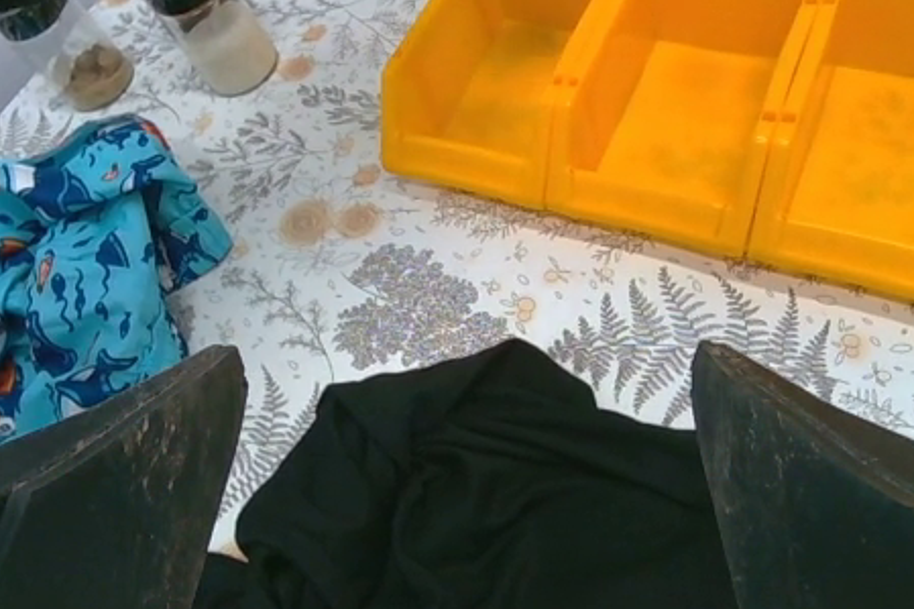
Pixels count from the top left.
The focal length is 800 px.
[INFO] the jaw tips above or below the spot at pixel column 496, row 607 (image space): Above.
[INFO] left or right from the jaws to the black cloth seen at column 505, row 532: Right.
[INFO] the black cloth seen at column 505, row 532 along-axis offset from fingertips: 3 inches.
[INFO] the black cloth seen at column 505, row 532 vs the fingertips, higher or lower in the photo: Lower.
